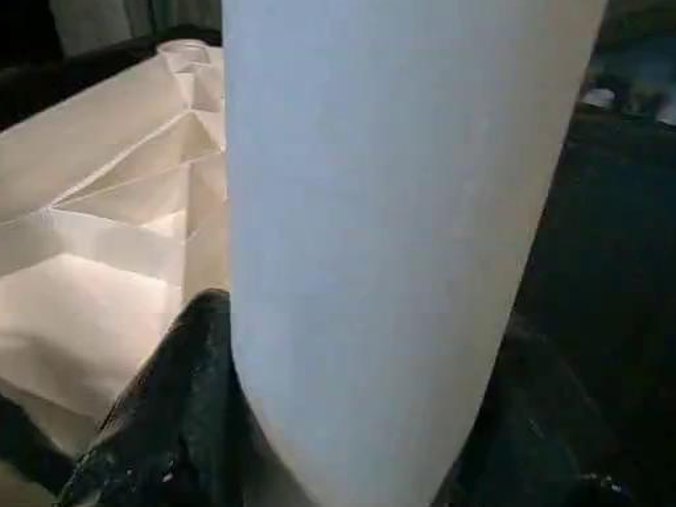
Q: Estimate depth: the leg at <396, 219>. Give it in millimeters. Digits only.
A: 51
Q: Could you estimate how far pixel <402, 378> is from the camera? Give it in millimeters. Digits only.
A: 59
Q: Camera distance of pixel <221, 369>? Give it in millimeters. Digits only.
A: 67
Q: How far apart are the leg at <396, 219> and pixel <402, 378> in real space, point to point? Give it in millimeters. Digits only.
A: 20
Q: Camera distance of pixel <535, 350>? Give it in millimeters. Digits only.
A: 71
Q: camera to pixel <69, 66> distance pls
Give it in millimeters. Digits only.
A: 659
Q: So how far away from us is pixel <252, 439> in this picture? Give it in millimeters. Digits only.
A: 69
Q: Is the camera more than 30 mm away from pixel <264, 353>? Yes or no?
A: yes
